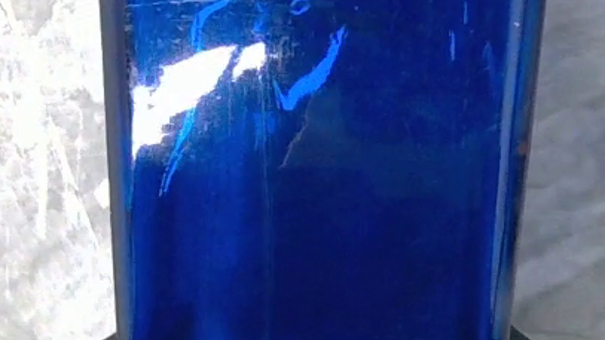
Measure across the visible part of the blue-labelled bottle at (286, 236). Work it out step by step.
Real size ≈ 6.1 cm
Opposite edges: (115, 236), (513, 236)
Size in the image = 513 − 115 = 398 px
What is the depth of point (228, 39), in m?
0.090
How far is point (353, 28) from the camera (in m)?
0.088
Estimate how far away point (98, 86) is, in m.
0.161
